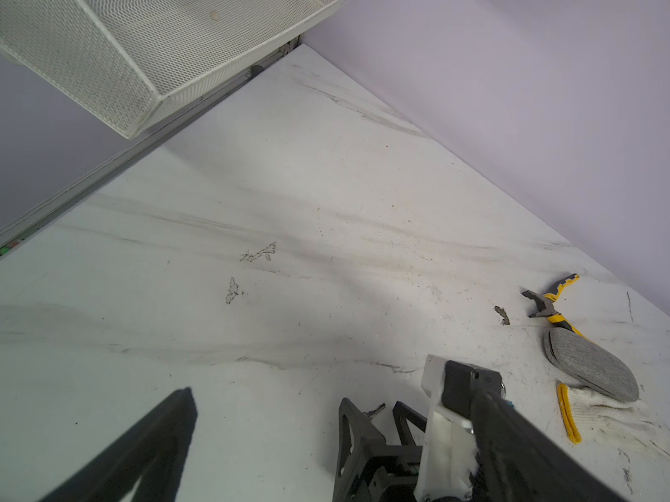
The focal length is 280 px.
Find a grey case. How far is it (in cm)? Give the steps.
Location: (574, 354)
Opposite edges: (545, 336), (638, 393)
Size in pixels = sqrt((638 - 545)^2 + (393 - 336)^2) = 109 px
Real size ≈ 15.7 cm
Distance = focal length * real size / size in pixels = 280 * 15.7 / 109 = 40.3 cm
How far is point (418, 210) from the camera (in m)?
0.474
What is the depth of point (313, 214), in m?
0.393
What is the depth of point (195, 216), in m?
0.331
